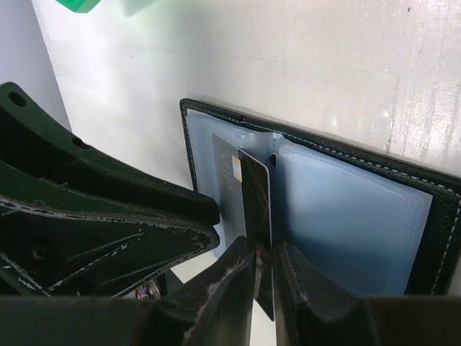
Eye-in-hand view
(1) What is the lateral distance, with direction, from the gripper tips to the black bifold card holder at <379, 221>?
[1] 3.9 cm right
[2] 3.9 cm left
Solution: [1]
